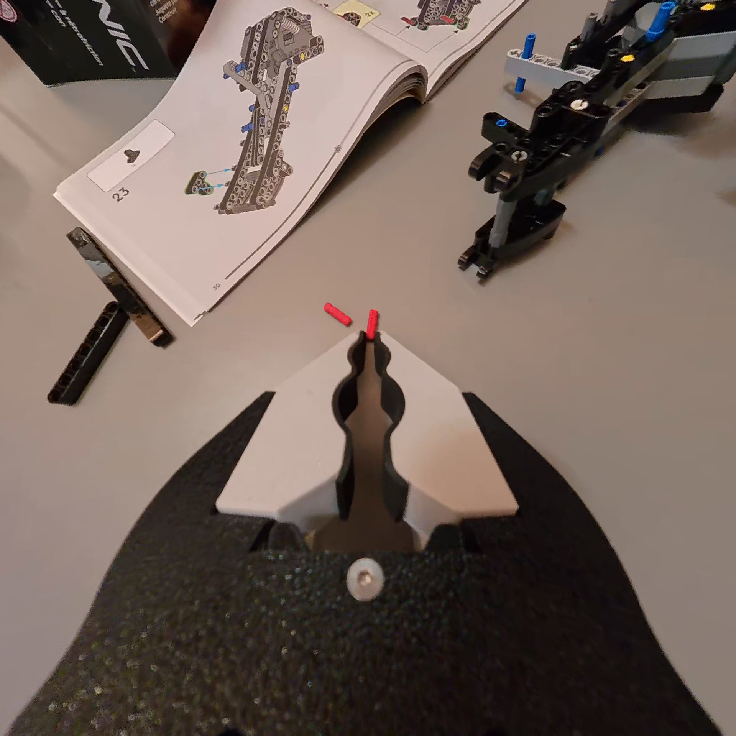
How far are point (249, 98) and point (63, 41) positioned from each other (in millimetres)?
117

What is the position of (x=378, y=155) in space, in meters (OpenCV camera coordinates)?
(0.006, -0.124, 0.180)

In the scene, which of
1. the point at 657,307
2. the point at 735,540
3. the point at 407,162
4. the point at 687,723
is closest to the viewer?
the point at 687,723

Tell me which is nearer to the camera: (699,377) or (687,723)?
(687,723)

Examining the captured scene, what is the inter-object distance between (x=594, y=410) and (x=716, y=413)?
2.09 inches

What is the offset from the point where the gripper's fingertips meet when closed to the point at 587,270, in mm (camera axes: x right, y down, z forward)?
(113, -36, 6)

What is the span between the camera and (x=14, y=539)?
13.8 cm

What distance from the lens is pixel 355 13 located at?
199 mm

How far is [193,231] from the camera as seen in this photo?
0.171 m

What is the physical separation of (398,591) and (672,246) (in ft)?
0.696

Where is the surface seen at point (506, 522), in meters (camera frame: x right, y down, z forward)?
(0.028, 0.031, 0.063)

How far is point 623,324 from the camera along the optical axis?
0.495ft

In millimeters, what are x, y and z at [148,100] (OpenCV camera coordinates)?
(-139, -170, 196)

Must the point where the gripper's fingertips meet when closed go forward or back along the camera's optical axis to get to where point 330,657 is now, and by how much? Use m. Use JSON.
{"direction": "back", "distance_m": 0.111}

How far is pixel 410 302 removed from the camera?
0.158 m

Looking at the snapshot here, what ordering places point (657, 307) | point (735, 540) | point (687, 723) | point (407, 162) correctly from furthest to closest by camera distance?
point (407, 162) > point (657, 307) > point (735, 540) > point (687, 723)

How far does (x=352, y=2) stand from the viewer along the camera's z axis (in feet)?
0.663

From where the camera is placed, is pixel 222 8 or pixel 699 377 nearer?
pixel 699 377

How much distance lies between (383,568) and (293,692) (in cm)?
1.9

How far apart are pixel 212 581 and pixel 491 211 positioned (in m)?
0.192

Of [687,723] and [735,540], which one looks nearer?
[687,723]

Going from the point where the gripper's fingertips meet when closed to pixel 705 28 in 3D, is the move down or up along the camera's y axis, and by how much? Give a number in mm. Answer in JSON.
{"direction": "up", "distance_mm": 135}

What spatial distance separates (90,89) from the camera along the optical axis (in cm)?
20.0

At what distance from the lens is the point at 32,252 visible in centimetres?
17.3

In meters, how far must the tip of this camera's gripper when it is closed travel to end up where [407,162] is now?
0.110

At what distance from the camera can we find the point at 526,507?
2.56 inches

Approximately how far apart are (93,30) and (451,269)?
0.245 meters
